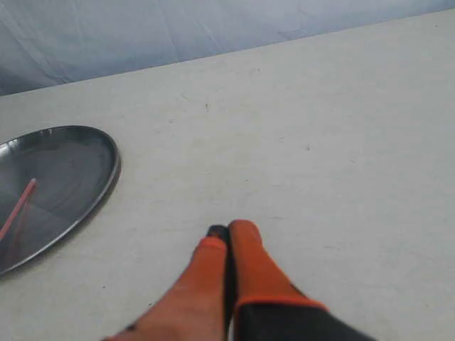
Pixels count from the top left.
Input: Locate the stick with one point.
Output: <18, 209>
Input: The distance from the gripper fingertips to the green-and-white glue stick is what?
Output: I don't see the green-and-white glue stick anywhere in the frame.
